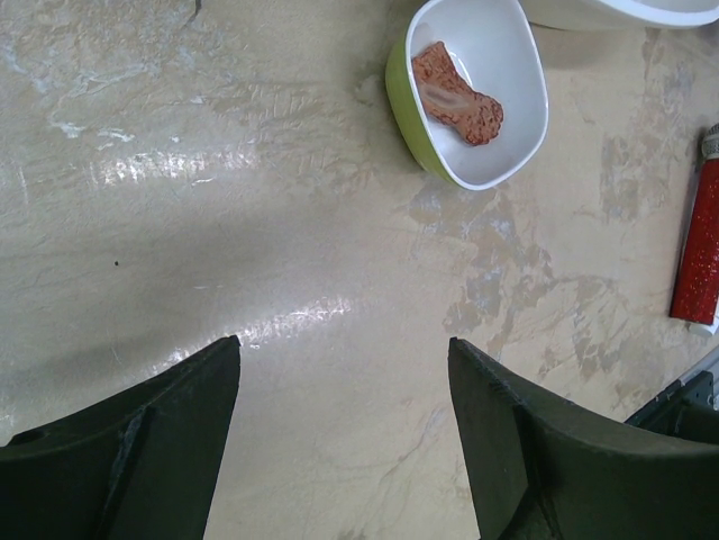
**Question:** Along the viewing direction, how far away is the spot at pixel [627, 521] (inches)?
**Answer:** 2

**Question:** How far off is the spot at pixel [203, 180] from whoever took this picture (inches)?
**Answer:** 8

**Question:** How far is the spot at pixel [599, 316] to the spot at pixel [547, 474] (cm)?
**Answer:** 39

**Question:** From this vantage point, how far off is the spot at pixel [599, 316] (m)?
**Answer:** 0.41

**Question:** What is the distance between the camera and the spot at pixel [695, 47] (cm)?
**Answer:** 48

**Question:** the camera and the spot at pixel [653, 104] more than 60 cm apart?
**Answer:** No.

